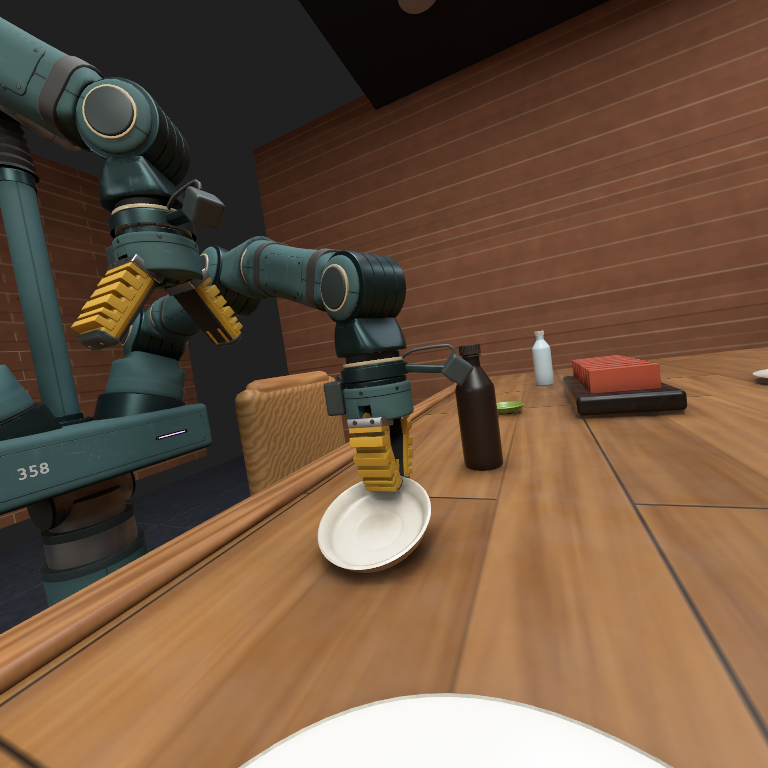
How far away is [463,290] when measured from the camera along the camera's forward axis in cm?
318.4

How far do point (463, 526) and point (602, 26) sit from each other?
3.861m

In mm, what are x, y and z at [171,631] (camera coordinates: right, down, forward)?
(-157, 183, 258)

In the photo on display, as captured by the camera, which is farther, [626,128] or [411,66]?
[411,66]

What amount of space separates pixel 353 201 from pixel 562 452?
359.9 centimetres

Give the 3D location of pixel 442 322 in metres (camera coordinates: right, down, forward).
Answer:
(0.552, -0.580, 3.295)

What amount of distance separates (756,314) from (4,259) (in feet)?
20.219

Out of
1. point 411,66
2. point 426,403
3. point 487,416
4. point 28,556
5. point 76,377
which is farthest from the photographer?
point 76,377

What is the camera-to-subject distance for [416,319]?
339.3 cm

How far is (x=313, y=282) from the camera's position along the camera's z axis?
1.217 feet

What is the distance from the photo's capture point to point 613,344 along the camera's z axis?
109.24 inches

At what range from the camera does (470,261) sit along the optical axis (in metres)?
3.130

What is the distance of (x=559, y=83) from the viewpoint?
2.711 meters

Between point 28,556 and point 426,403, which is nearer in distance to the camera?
point 426,403

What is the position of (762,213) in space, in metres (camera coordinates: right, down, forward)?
(2.545, -1.147, 2.350)

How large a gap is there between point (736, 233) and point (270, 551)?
3492mm

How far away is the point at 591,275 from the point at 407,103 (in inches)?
88.85

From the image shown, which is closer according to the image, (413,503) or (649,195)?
(413,503)

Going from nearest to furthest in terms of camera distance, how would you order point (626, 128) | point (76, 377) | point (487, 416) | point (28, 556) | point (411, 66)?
point (487, 416), point (28, 556), point (626, 128), point (411, 66), point (76, 377)

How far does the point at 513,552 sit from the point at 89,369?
474.8 centimetres

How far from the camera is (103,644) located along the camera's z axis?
254mm

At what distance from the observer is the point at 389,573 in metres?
0.290

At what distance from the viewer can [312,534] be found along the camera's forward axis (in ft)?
1.241
